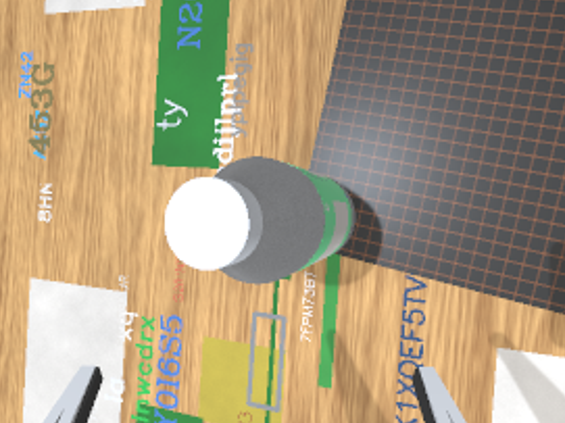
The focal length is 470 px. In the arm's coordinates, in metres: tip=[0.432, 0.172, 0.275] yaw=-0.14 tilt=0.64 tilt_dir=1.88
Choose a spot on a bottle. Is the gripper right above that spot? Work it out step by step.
Bottle: at (236, 221)
Going straight down, the gripper lands at: (357, 276)
Error right in the picture ≈ -0.016 m
Error up in the picture ≈ 0.037 m
Picture right, in the arm's axes = (cos(yaw), sin(yaw)) = (cos(-0.14), sin(-0.14)) = (0.990, -0.140)
Picture up, in the arm's axes = (-sin(yaw), cos(yaw)) = (0.140, 0.990)
Move = error right * picture right + error up * picture up = -0.016 * (0.990, -0.140) + 0.037 * (0.140, 0.990) = (-0.011, 0.039) m
Target = tip + move = (0.432, 0.172) + (-0.011, 0.039) = (0.421, 0.211) m
Length of the move = sqrt((-0.011)^2 + 0.039^2) = 0.041 m
Lined up (within 0.02 m)? 0.041 >= 0.02, so no
